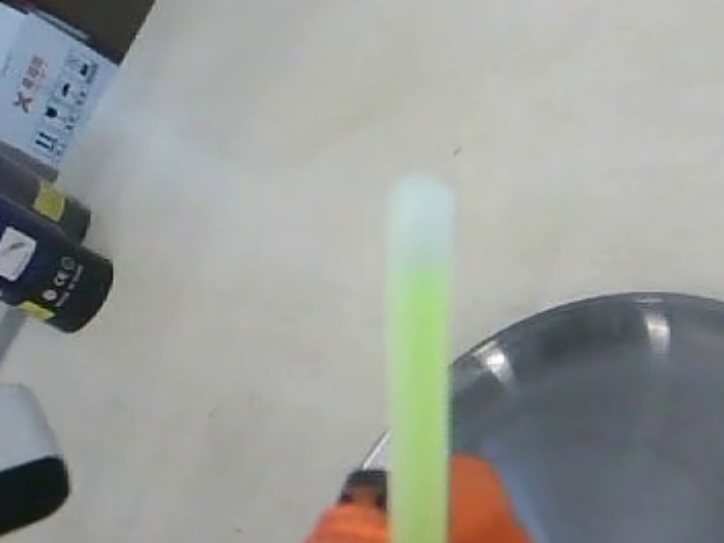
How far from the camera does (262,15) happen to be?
775mm

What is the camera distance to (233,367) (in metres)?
0.564

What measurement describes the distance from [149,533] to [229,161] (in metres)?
0.260

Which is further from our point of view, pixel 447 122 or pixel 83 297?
pixel 83 297

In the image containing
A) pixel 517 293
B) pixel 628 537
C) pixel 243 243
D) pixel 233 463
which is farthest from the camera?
pixel 243 243

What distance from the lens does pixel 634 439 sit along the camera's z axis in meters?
0.361

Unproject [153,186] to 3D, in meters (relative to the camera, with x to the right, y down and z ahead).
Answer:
(-0.153, -0.063, 0.752)

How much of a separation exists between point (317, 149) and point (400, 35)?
8.6 cm

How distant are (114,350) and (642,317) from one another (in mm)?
391

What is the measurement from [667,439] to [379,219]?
0.229 meters

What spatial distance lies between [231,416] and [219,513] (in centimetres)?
5.4

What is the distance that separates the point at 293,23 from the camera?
731mm

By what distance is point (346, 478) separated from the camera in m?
0.460

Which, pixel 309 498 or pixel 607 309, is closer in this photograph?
pixel 607 309

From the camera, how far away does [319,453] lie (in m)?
0.480

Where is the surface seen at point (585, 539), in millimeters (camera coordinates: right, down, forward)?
(79, 95, 358)

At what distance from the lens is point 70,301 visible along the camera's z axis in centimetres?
66.6

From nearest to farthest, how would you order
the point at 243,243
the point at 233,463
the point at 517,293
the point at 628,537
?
1. the point at 628,537
2. the point at 517,293
3. the point at 233,463
4. the point at 243,243

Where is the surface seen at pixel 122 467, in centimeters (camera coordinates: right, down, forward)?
(-13.7, 11.3, 59.1)

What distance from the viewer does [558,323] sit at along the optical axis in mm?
401

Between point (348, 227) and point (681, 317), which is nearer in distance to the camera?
point (681, 317)

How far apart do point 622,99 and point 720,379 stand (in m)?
0.159

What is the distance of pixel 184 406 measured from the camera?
1.899ft
